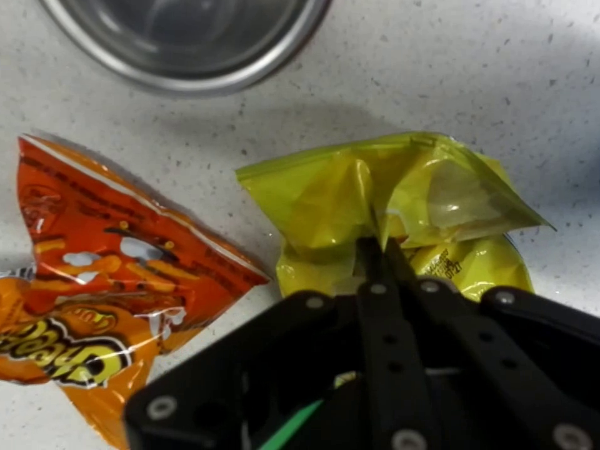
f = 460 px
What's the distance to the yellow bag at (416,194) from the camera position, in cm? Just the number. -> 16.2
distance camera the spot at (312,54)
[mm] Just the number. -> 178
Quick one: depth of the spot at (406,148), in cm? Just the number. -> 16.3
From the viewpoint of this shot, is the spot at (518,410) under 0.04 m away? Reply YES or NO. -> NO
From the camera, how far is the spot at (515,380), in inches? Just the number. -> 3.3
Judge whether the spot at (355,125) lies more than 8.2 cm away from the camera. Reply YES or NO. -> YES
